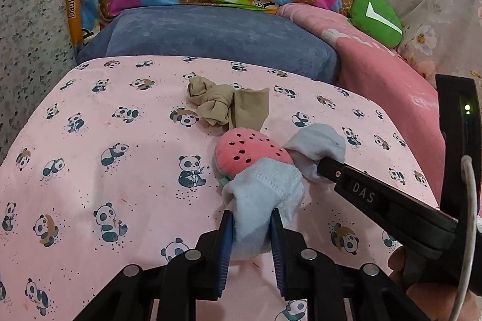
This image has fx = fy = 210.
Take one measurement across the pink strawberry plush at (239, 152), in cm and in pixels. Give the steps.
Real size ≈ 5.8 cm
Edges: (215, 158), (276, 143)
Apparent size = √((276 - 215)² + (158 - 143)²) = 63 px
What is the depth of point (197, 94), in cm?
22.1
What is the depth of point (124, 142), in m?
0.191
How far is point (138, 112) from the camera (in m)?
0.221
